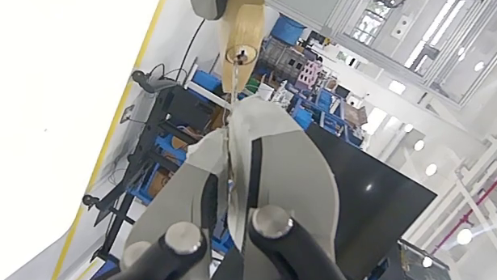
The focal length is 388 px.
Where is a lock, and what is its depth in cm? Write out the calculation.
Location: (245, 22)
Endpoints: (220, 21), (264, 21)
Apparent size = 264 - 220 = 44 px
True size ≈ 1.5 cm
Distance from the camera = focal length · true size / apparent size = 388 · 1.5 / 44 = 13.2 cm
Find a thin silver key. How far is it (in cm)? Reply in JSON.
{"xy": [237, 81], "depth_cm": 14.4}
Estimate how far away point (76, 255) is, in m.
3.11
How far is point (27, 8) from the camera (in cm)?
31.6
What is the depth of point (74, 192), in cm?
62.4
